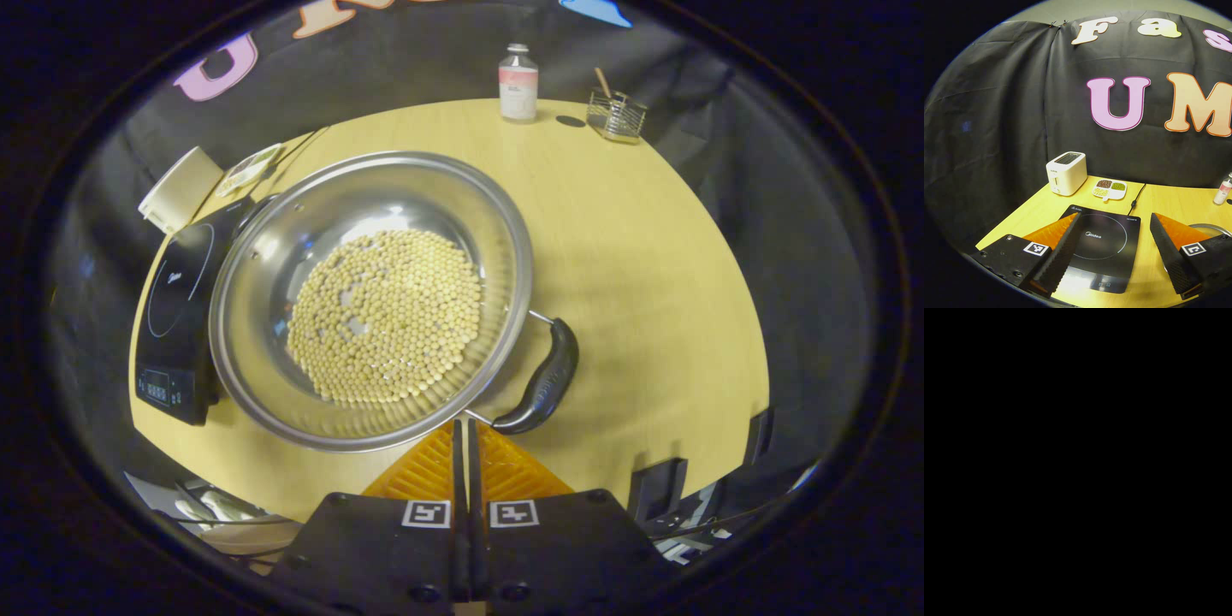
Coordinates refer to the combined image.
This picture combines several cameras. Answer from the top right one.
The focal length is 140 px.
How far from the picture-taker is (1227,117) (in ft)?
0.939

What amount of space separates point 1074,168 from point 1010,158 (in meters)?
0.394

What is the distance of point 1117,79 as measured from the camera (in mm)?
513

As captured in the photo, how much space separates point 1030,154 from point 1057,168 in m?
0.307

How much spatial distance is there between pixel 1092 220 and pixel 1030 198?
325 millimetres

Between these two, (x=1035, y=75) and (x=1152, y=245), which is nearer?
(x=1152, y=245)

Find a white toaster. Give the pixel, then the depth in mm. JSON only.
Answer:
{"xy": [1066, 172], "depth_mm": 548}

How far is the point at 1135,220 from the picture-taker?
354 millimetres

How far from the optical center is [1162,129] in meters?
0.490

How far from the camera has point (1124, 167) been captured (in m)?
0.648

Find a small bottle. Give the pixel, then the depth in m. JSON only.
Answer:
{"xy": [1223, 190], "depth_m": 0.293}

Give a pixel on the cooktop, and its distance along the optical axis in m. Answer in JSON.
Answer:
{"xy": [1099, 244], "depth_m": 0.290}

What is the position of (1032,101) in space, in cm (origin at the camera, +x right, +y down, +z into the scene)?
(-28.0, -33.1, 70.6)

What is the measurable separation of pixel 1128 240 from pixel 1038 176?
2.214ft

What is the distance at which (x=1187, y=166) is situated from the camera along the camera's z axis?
478 millimetres

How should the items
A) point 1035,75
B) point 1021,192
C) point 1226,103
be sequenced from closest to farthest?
point 1226,103
point 1035,75
point 1021,192

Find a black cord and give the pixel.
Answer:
(1134, 201)

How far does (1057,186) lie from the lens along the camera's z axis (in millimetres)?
571

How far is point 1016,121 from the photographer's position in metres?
0.689

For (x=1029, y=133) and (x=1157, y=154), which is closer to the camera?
(x=1157, y=154)

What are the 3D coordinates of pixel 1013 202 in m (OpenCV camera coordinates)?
(-0.426, 0.319, 0.732)
